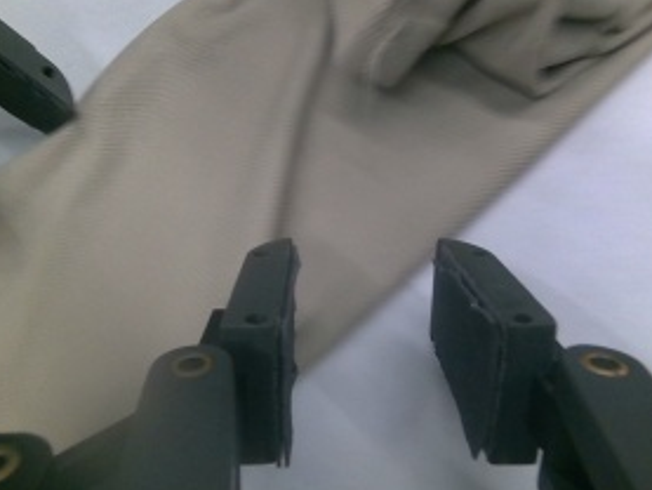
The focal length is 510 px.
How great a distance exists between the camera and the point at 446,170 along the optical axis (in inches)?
5.04

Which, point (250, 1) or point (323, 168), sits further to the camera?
point (250, 1)

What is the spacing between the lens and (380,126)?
0.437 feet

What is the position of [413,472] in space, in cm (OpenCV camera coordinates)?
(1.7, 4.5, 10.0)

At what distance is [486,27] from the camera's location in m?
0.140

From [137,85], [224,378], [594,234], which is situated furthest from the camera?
[137,85]

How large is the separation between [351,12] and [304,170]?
0.165ft

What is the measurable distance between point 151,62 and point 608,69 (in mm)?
131

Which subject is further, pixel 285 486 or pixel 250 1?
pixel 250 1

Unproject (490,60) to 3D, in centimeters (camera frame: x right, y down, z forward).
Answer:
(4.4, -4.9, 13.7)

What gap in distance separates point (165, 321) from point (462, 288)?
61 millimetres

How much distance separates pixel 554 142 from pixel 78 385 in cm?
12.7

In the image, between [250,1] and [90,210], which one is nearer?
[90,210]

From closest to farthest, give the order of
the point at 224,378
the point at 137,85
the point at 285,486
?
the point at 224,378, the point at 285,486, the point at 137,85

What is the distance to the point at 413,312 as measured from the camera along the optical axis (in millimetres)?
115

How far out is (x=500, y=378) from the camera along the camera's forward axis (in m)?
0.070

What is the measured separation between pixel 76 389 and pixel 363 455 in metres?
0.059

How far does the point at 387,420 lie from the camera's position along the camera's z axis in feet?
0.346

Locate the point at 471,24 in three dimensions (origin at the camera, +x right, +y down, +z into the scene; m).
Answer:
(0.039, -0.059, 0.137)

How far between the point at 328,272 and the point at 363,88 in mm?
60

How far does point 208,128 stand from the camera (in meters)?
0.136

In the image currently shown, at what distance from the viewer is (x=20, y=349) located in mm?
106

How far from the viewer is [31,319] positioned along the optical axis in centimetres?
12.3
